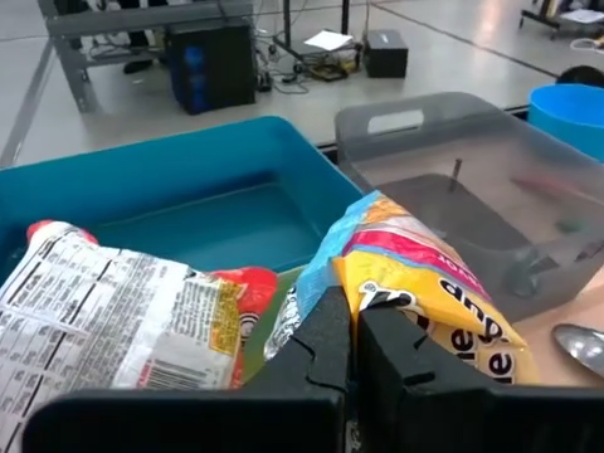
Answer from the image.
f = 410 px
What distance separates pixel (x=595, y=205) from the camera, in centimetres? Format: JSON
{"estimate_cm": 27.3}
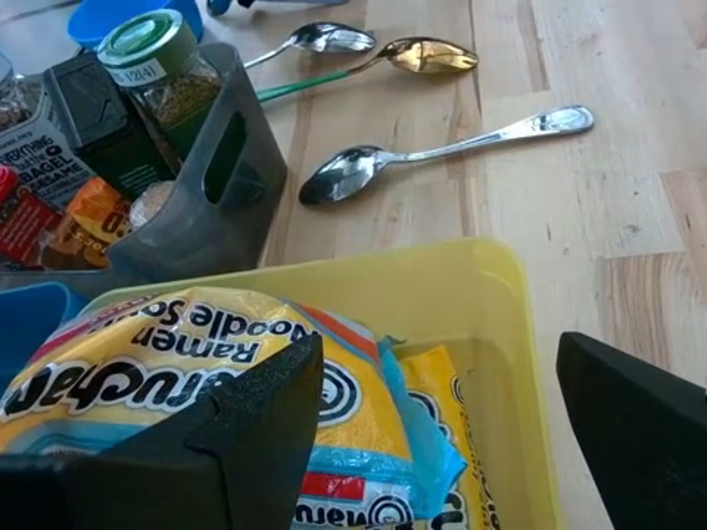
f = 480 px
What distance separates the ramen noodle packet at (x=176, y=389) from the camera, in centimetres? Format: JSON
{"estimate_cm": 13.2}
